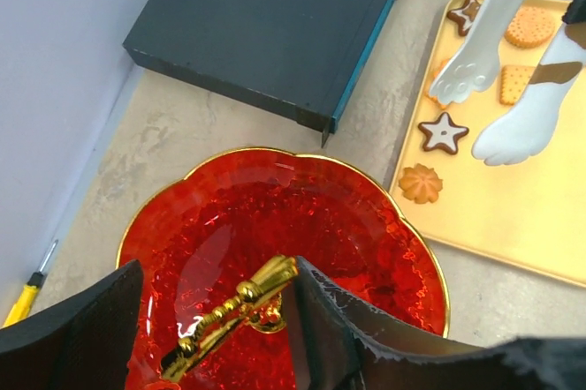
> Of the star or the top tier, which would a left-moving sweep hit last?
The top tier
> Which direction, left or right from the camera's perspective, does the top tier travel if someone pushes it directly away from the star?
Left
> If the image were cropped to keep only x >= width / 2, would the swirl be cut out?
No
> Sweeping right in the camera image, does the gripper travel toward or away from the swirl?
Toward
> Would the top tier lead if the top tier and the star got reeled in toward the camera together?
Yes
